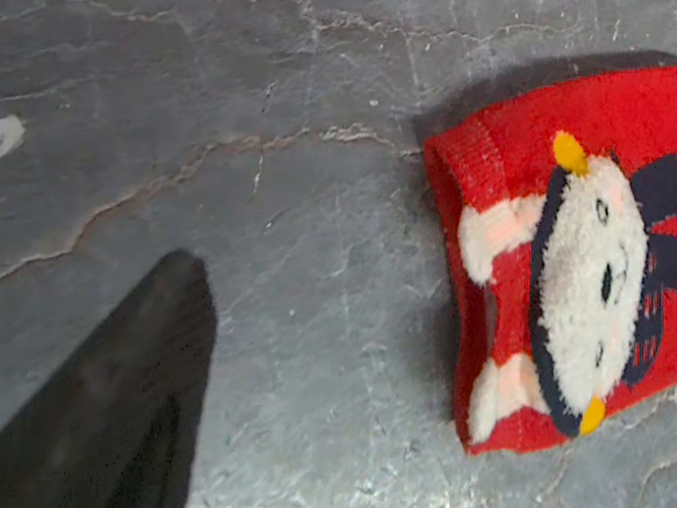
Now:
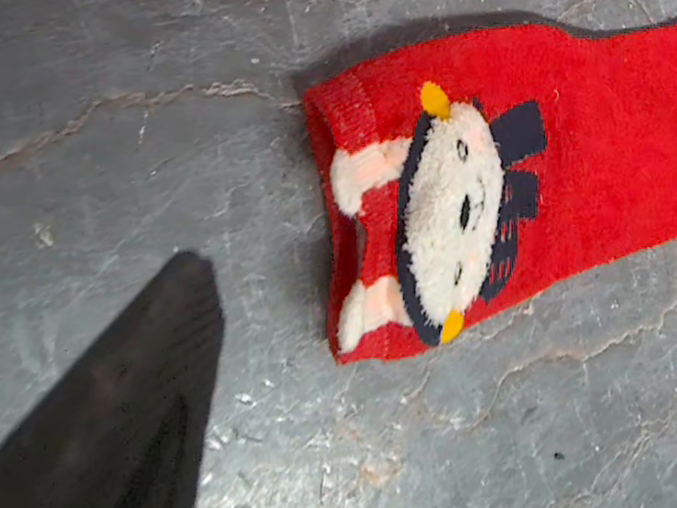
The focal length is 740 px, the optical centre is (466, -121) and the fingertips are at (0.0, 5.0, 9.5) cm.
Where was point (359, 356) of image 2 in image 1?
[491, 446]
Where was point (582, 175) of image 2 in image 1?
out of view
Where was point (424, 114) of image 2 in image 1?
[558, 168]
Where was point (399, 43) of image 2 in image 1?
[525, 86]
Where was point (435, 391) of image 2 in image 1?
[573, 487]
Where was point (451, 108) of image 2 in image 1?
[588, 162]
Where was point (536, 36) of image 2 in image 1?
[675, 80]
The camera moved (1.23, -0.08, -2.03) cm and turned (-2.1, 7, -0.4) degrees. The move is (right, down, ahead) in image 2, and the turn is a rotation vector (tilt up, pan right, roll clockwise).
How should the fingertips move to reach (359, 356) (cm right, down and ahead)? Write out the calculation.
Same point in image 1: (491, 446)
Lens distortion: small
Corrected for the turn = (491, 446) rotated by (2.1, -7, 0.4) degrees = (397, 406)
Disparity in y = 406 - 356 = 50 px
Pixels from centre = 406 - (-121) = 527 px
Depth = (focal length * move down - pixels from centre * move ahead) / disparity = (740 * (-0.08) - 527 * (-2.03)) / 50 = (-59.2 - (-1069.81)) / 50 = 1010.61 / 50 = 20.2 cm
Right of the camera ~ -2.9 cm
Down from the camera ~ 12.2 cm
From the fingertips = (right, down, depth) - fingertips = (-2.9, 12.2, 20.2) - (0.0, 5.0, 9.5) = (-2.9, 7.2, 10.7) cm
Between the fingers? no
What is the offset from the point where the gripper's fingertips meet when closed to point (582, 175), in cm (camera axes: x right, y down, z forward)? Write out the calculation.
Same point in image 1: out of view, so can't triangulate
Depth ~ 27.2 cm
Right of the camera ~ 4.3 cm
Down from the camera ~ 10.2 cm
From the fingertips = (right, down, depth) - fingertips = (4.3, 10.2, 27.2) - (0.0, 5.0, 9.5) = (4.3, 5.2, 17.7) cm
Between the fingers? no
